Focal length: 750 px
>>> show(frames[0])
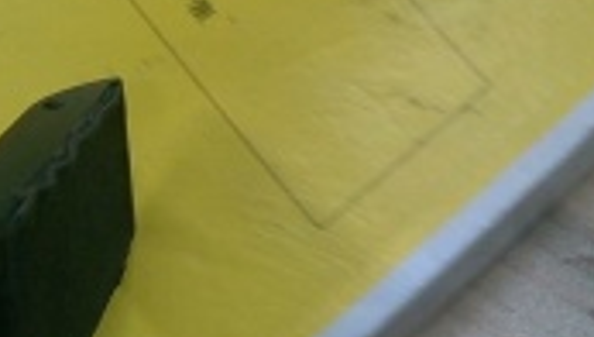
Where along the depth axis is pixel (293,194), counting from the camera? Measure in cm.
9.7

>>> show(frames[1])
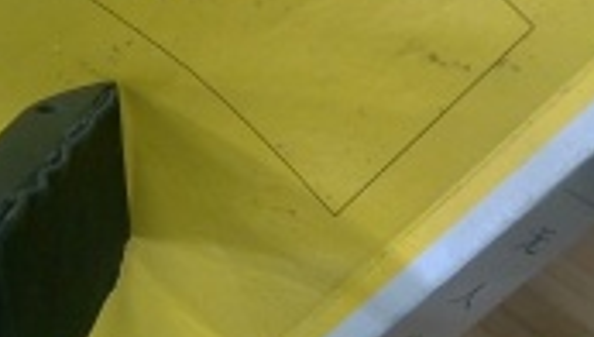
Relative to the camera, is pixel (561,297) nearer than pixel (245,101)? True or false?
false

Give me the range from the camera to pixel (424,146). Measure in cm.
9.3

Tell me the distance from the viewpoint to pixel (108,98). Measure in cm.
9.5

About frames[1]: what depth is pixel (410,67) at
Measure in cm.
9.0

